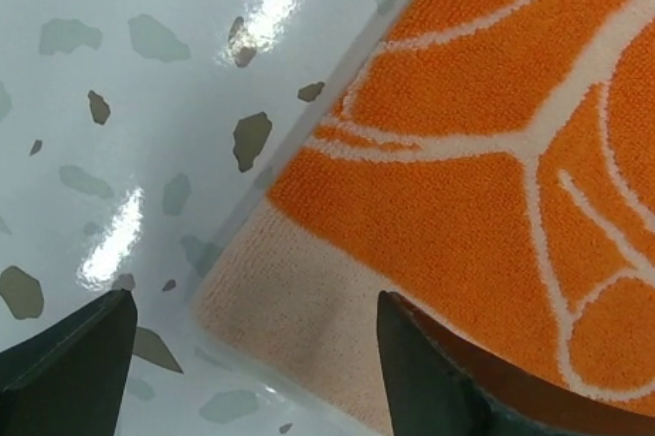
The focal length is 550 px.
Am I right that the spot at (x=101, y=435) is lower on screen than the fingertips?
yes
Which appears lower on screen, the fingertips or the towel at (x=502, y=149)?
the fingertips
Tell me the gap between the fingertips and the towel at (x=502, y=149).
about 0.089 m
